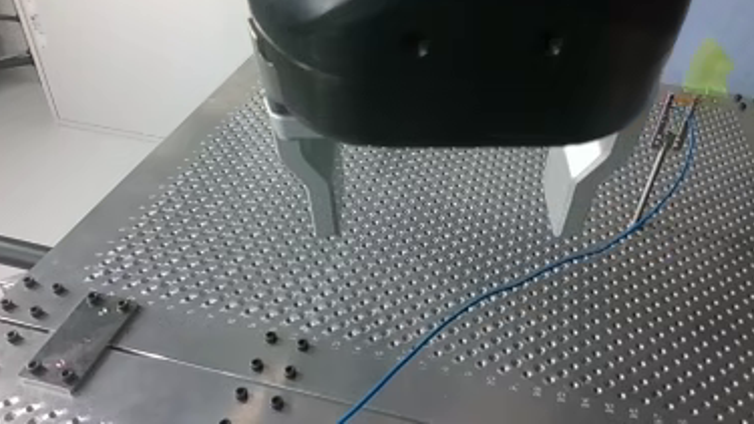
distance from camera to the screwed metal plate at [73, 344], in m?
0.524 m.
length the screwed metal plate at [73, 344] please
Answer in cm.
9.2 cm.
